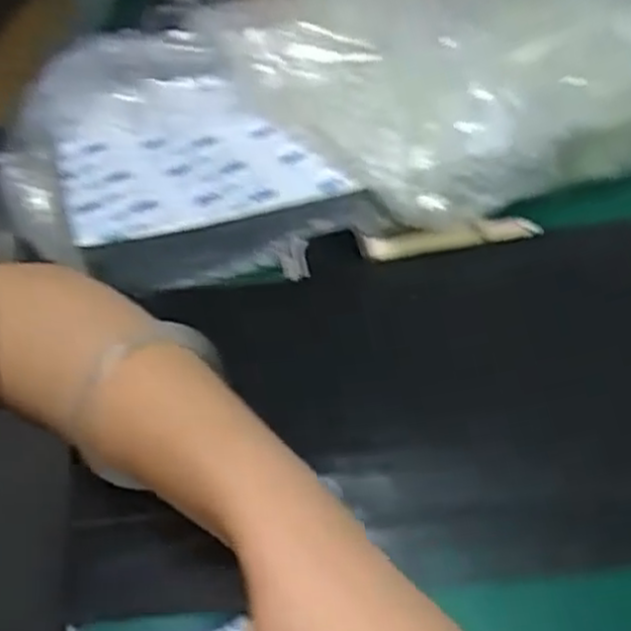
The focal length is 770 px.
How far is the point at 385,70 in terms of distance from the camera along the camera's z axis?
15.92 inches

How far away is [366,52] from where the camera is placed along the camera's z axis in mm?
406

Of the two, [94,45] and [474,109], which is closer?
[474,109]

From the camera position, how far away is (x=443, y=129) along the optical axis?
393 mm

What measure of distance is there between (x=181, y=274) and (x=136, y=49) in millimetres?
138

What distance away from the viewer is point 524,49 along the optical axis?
421 mm

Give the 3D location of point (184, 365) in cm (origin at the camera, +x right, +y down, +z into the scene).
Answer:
(-4.7, 1.8, 27.6)

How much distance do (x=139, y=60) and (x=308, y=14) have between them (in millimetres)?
97

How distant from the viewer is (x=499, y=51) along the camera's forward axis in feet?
1.376

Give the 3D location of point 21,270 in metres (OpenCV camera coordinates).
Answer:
(-0.126, -0.019, 0.333)

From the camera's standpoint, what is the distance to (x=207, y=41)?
426 mm

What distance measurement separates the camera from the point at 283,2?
1.377 feet

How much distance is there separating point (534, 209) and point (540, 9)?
0.382 ft

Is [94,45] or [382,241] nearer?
[382,241]

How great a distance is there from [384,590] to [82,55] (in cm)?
35.5

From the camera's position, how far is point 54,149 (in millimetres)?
409

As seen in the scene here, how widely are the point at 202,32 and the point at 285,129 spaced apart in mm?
75

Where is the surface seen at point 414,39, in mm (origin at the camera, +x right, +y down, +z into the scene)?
(52, -144, 410)

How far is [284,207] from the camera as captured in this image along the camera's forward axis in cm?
38.5

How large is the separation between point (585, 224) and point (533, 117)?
6.3cm
